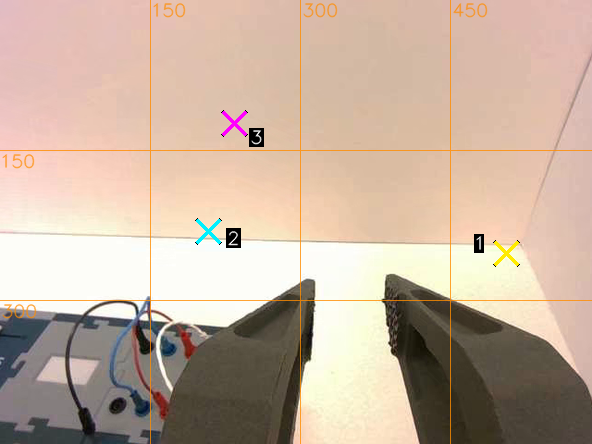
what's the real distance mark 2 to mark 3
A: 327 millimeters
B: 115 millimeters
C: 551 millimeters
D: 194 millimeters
D: 194 millimeters

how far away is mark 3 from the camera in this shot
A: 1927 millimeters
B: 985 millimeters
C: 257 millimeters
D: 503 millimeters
D: 503 millimeters

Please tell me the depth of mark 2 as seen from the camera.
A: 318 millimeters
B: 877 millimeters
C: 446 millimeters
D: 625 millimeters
D: 625 millimeters

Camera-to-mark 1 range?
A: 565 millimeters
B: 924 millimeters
A: 565 millimeters

